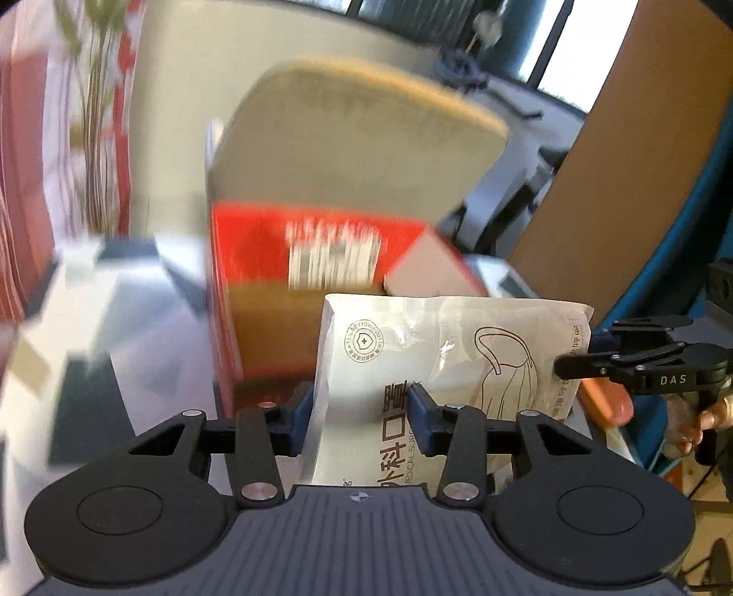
Taking 200 millimeters as the threshold, is the red box at pixel (257,256) beyond it from the camera?
Answer: yep
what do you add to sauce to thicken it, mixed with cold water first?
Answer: Cornstarch
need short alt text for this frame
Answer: Gripper holding a white printed packet in front of an open red box.
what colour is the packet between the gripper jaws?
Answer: The packet is white.
How far back from the lens is the point at (373,347) in millimetres?
Answer: 152 millimeters
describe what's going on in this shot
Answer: A black gripper holds a white packet with Chinese lettering in front of an open red box, with a second gripper held by a hand at the right.
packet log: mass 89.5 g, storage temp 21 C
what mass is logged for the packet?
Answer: The logged mass is 89.5 g.
